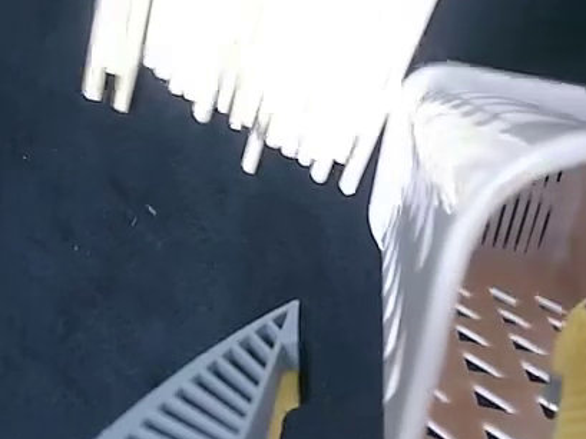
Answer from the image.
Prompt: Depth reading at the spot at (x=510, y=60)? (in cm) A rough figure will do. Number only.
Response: 22

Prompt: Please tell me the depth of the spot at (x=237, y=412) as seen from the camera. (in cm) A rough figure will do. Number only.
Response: 10

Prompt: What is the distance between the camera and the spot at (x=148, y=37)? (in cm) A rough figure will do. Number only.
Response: 22

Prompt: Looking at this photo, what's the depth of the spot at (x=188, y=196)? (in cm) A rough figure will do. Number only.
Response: 24

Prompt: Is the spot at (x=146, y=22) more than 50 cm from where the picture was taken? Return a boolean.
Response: false

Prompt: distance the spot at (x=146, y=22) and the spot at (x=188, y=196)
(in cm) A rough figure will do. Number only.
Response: 6

